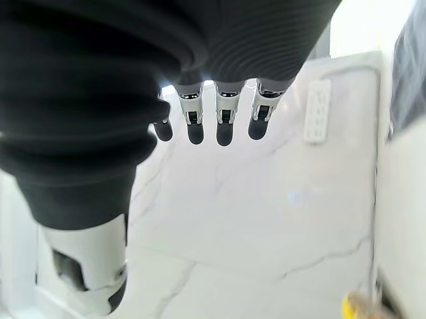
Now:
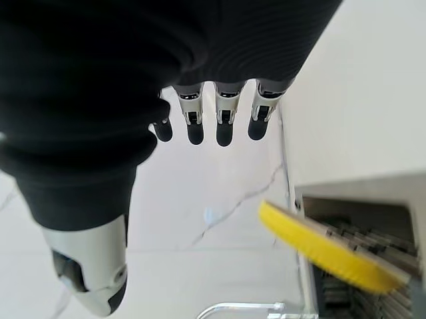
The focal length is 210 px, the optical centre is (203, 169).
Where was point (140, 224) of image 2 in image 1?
[233, 255]
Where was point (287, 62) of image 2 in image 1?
on the gripper
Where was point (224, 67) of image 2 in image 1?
on the gripper
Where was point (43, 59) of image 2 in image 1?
on the gripper
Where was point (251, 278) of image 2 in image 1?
out of view
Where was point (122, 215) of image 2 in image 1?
on the gripper
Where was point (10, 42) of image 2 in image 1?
on the gripper
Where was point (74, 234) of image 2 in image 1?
on the gripper
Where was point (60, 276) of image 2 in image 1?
on the gripper
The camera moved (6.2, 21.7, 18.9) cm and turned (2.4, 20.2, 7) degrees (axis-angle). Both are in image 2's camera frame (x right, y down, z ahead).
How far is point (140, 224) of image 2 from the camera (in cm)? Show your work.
In image 1: (233, 255)
Lens distortion: small
Without the rotation = (233, 255) rotated by (-2.4, -20.2, -7) degrees = (169, 266)
Parallax in y = 266 − 224 = 42 px
Pixels from centre = 266 − 169 = 97 px
Depth = (focal length × move down − pixels from centre × move ahead) ÷ parallax = (210 × 21.7 − 97 × 18.9) ÷ 42 = (4557 − 1833.3) ÷ 42 = 2723.7 ÷ 42 = 64.8 cm
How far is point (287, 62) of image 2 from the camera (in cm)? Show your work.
In image 1: it moves with the camera, so can't triangulate
Depth ≈ 7.9 cm
